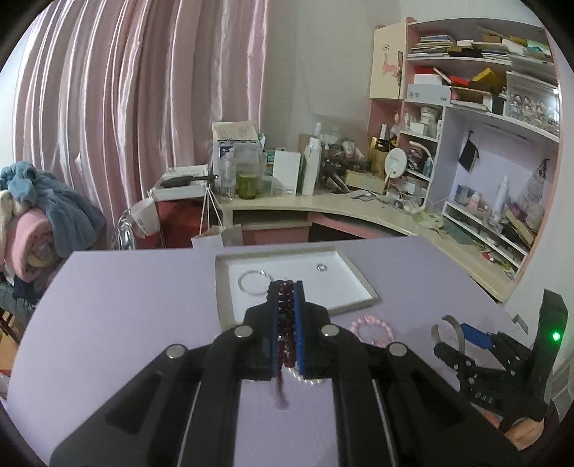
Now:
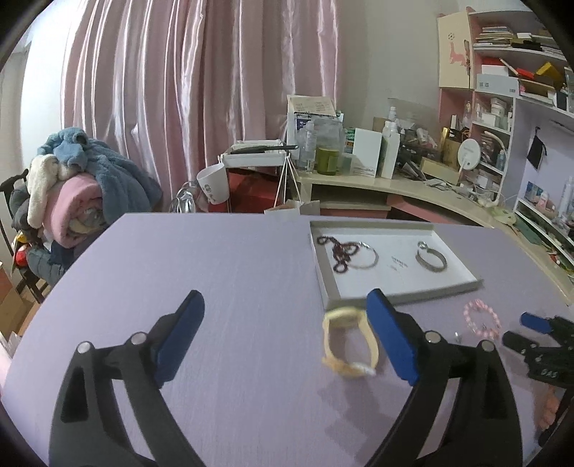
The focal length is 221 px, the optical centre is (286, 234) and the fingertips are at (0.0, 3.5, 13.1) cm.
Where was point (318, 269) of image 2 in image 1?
[216, 301]
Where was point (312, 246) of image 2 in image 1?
[214, 280]
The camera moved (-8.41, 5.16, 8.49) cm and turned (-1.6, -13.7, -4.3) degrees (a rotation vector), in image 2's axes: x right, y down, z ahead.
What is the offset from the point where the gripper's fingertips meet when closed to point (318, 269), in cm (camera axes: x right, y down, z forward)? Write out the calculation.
Match in image 1: (216, 301)
Lens distortion: too large to triangulate
Depth ≈ 30.3 cm
Right of the camera = (x − centre x) × depth ÷ focal length = (318 − 286) × 30.3 ÷ 221 = 4.4 cm
Down from the camera = (y − centre y) × depth ÷ focal length = (269 − 234) × 30.3 ÷ 221 = 4.8 cm
Offset = (right, down, depth) − fingertips = (4.4, 4.8, 30.3) − (0.0, 3.5, 13.1) = (4.4, 1.3, 17.2) cm
Between the fingers? no
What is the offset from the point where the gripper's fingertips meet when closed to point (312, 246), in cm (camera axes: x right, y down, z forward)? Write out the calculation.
Match in image 1: (214, 280)
Lens distortion: too large to triangulate
Depth ≈ 34.5 cm
Right of the camera ≈ 4.2 cm
Down from the camera ≈ 1.8 cm
Offset = (right, down, depth) − fingertips = (4.2, 1.8, 34.5) − (0.0, 3.5, 13.1) = (4.2, -1.7, 21.4) cm
Between the fingers? no
